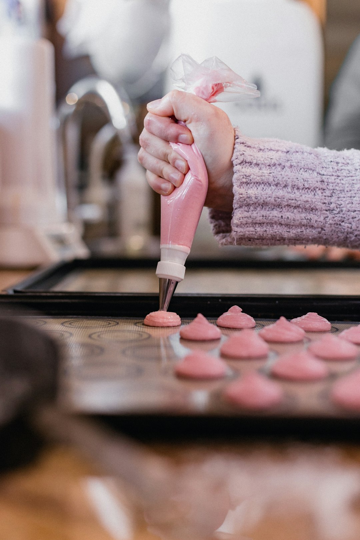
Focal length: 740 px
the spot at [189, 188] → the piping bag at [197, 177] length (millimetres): 15
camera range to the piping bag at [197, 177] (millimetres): 857
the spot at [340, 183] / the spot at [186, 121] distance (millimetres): 223
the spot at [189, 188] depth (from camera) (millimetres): 858
